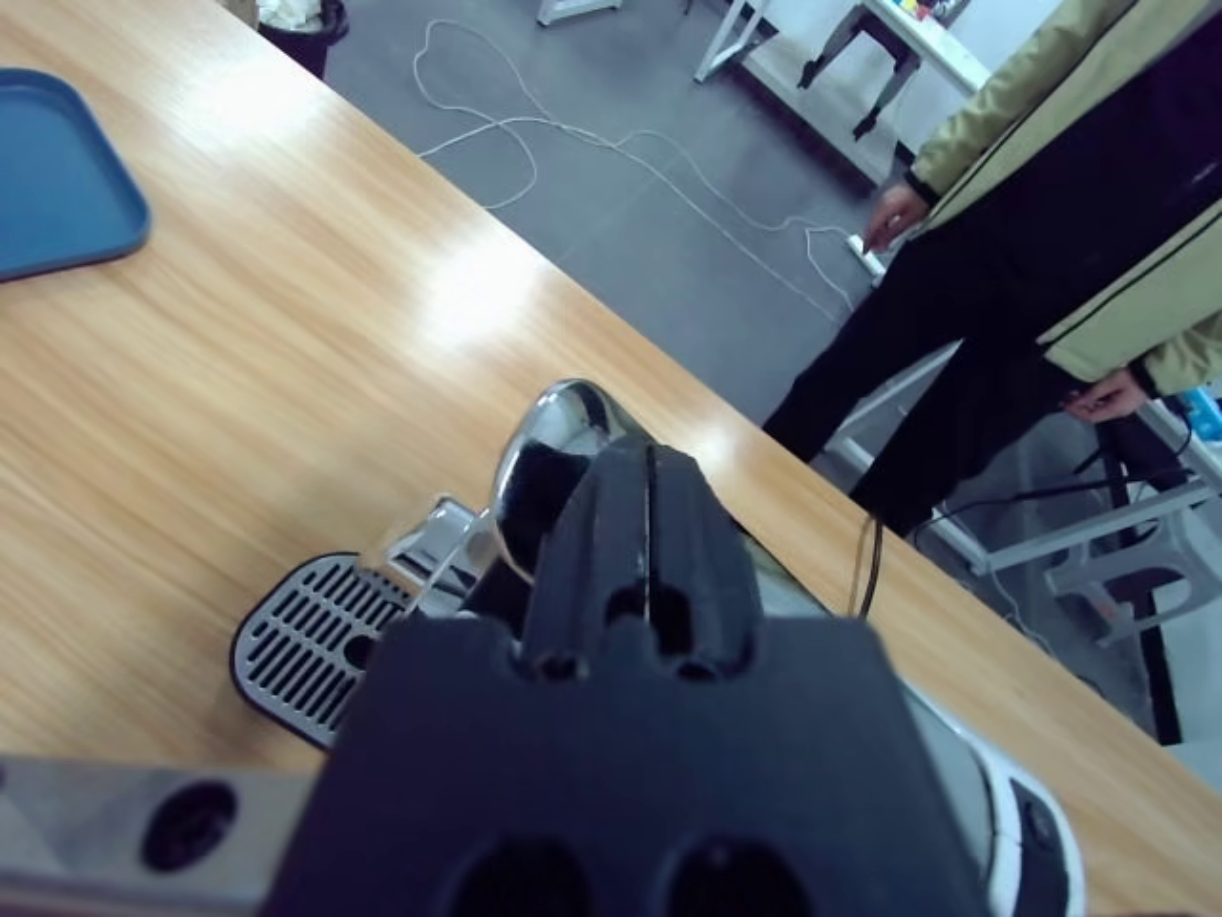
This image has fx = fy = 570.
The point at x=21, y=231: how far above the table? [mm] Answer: 0 mm
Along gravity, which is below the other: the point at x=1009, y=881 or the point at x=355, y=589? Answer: The point at x=355, y=589
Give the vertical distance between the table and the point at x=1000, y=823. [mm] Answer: 216 mm
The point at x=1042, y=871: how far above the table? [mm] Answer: 216 mm
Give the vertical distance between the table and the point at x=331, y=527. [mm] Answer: 0 mm
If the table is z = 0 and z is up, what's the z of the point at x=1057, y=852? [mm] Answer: 217 mm
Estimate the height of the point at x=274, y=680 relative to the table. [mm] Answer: 18 mm
